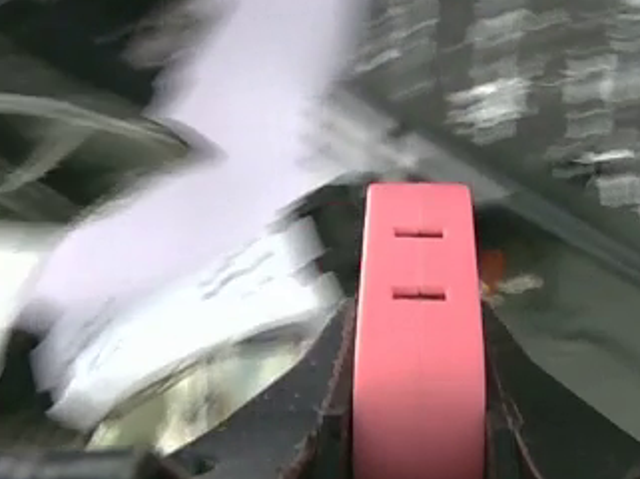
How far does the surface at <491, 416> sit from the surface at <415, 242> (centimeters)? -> 3.6
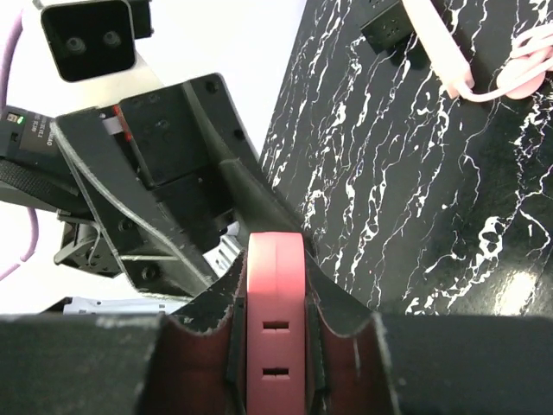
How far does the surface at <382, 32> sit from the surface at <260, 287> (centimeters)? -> 47.6
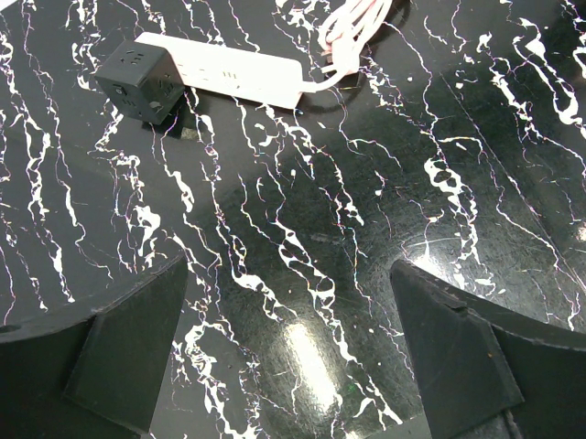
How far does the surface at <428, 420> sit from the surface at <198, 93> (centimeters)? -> 40.9
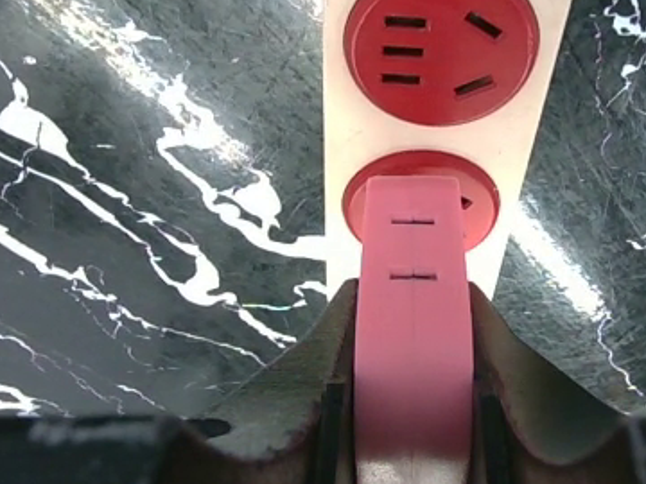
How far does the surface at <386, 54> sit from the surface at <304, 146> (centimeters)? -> 6.4
